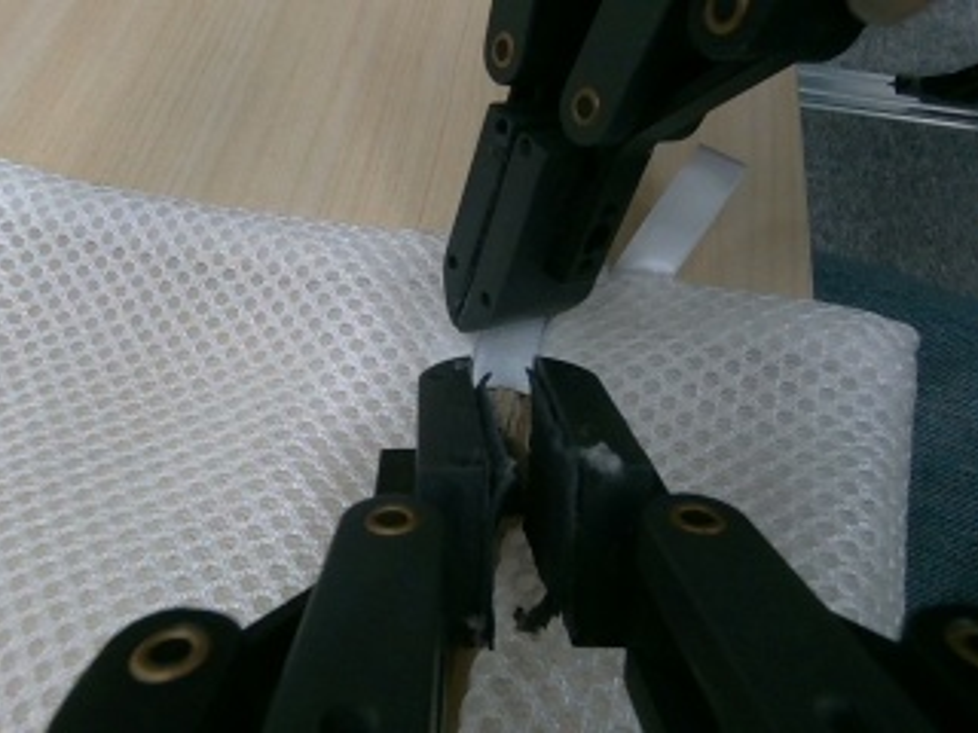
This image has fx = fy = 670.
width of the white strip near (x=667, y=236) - 1 cm
